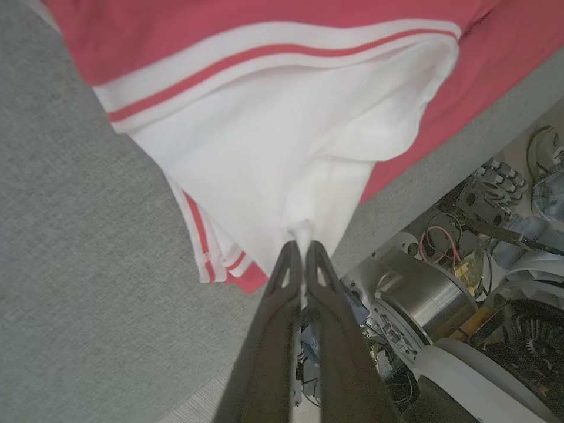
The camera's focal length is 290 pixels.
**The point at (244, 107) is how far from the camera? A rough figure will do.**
approx. 13 centimetres

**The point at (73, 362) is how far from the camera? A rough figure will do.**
approx. 16 centimetres

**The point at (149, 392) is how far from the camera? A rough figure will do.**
approx. 19 centimetres

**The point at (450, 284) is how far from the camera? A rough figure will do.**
approx. 39 centimetres

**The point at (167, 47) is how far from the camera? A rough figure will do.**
approx. 12 centimetres

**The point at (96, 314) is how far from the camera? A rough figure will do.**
approx. 16 centimetres

